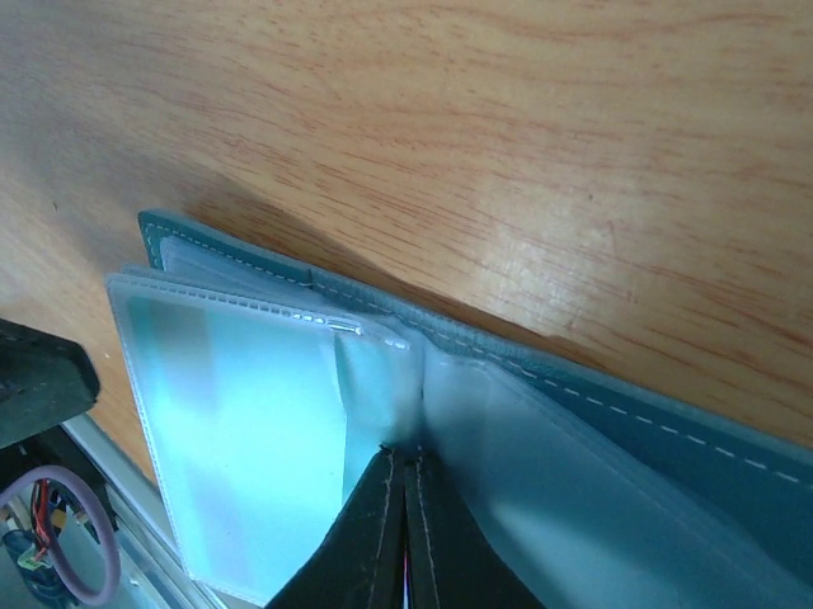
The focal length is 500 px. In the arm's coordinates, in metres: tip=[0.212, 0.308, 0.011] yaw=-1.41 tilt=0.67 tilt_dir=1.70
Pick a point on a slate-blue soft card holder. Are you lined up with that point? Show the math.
Slate-blue soft card holder: pixel (752, 476)
Spot straight below the gripper: (419, 465)
Error right in the image ≈ 0.050 m
Error up in the image ≈ 0.027 m (measured in the arm's xy plane; from this camera angle, the point appears below the landing spot)
Image right, in the arm's axes = (cos(yaw), sin(yaw)) = (cos(-1.41), sin(-1.41)) = (0.160, -0.987)
Image up, in the arm's axes = (-sin(yaw), cos(yaw)) = (0.987, 0.160)
Move = error right * image right + error up * image up = 0.050 * (0.160, -0.987) + 0.027 * (0.987, 0.160) = (0.035, -0.045) m
Target = tip + move = (0.212, 0.308) + (0.035, -0.045) = (0.247, 0.263) m
Length of the move = sqrt(0.035^2 + (-0.045)^2) = 0.057 m
Lined up (within 0.02 m)? 0.057 >= 0.02, so no
